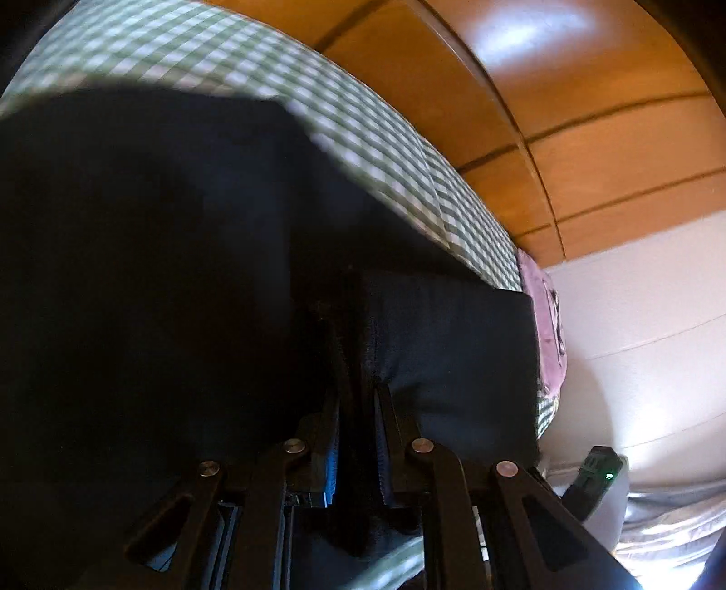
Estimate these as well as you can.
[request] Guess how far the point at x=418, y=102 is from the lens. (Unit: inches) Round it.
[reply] The camera is 14 in from the point at x=418, y=102.
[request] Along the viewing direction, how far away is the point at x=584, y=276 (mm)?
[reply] Roughly 834 mm.
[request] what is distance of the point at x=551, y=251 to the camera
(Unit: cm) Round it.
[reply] 81 cm from the camera.
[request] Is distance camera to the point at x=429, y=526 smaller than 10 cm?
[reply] Yes
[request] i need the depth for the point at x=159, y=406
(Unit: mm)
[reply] Roughly 80 mm.
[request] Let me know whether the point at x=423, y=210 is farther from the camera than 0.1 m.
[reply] Yes
